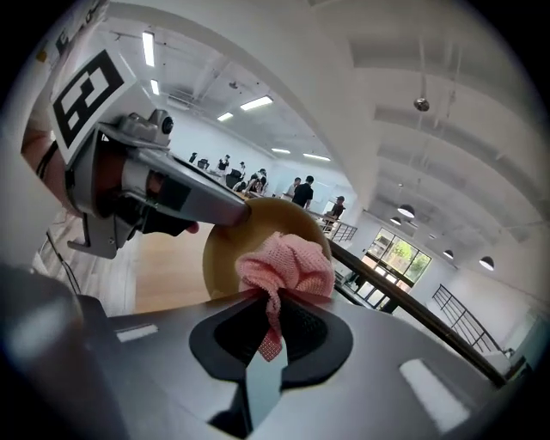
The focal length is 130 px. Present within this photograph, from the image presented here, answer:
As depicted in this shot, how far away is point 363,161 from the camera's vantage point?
9.965ft

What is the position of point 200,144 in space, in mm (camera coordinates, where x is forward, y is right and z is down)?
(5216, -3518, -3815)

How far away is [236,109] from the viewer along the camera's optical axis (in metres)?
4.49

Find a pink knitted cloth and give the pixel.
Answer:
[284,263]

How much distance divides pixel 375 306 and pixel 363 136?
904.9cm

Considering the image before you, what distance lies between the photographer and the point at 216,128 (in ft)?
17.00

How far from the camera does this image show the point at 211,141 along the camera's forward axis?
540.4 cm

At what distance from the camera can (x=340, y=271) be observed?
312.21 inches

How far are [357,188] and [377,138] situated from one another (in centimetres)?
177.3

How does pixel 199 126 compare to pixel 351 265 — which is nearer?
pixel 351 265

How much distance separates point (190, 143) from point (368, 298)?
13195 mm

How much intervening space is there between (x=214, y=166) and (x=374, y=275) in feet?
23.92

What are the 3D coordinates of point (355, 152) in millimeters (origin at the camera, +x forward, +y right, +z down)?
(2538, 1915, -1679)

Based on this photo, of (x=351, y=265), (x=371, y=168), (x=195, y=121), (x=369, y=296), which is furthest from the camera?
(x=369, y=296)

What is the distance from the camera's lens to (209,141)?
17.534 ft

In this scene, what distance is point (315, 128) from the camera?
1.62 m

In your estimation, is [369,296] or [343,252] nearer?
[343,252]

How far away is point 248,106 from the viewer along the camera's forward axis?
2740 mm
